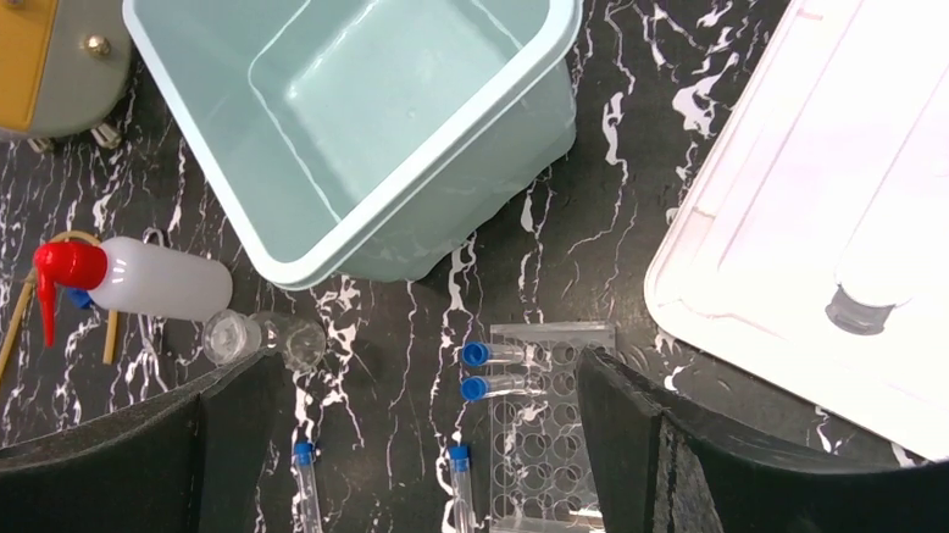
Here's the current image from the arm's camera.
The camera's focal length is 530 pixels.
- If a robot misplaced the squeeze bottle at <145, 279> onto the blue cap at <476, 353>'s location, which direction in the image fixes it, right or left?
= left
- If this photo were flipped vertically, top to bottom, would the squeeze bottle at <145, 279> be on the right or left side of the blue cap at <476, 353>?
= left
